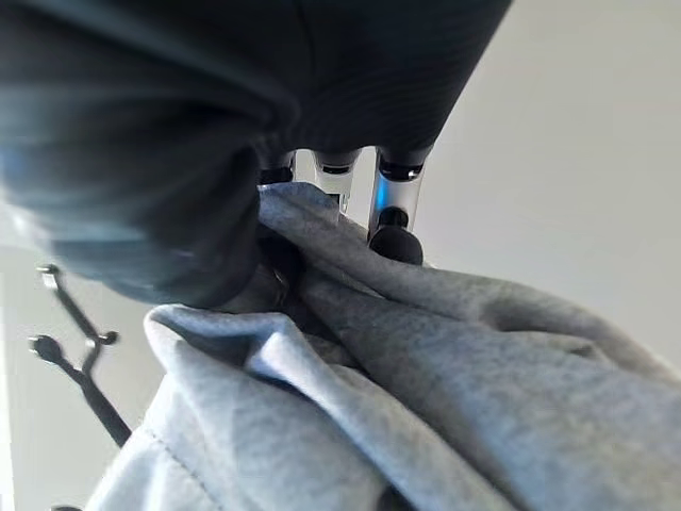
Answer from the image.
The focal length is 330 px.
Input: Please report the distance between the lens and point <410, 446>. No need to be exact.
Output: ~6 centimeters
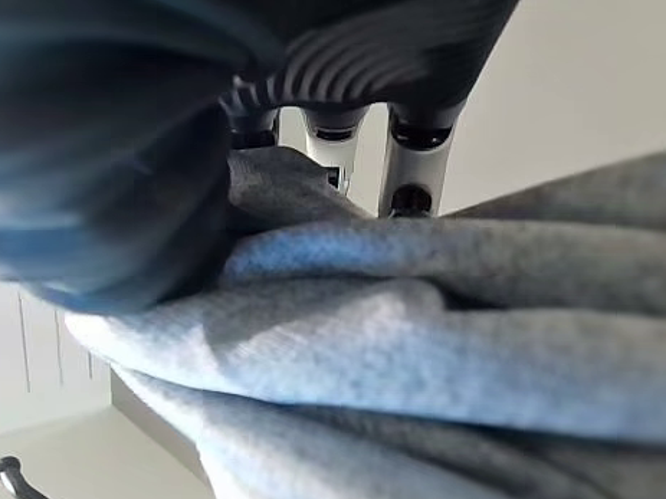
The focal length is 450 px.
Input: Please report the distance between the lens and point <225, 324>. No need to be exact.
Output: ~7 centimeters
